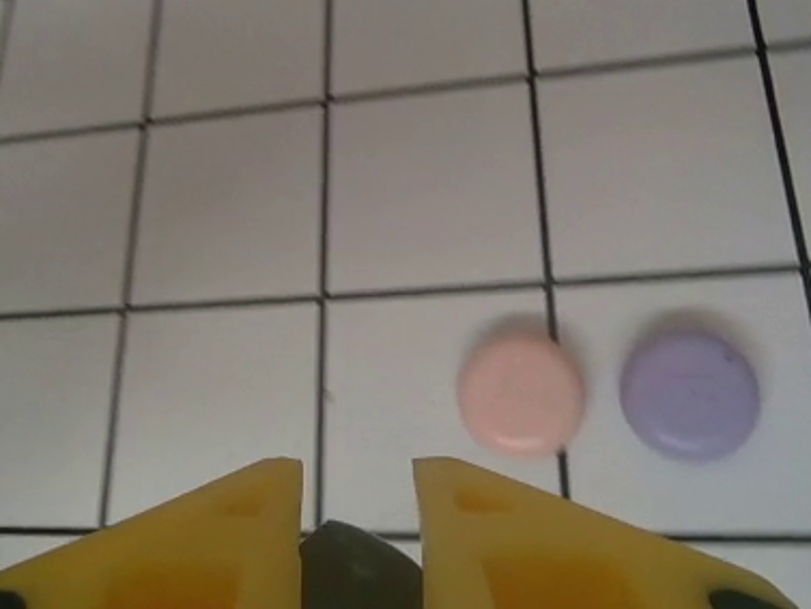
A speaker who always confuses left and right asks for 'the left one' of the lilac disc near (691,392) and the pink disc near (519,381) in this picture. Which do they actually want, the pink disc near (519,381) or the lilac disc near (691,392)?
the lilac disc
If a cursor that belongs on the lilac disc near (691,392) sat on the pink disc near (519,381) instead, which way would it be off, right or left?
left
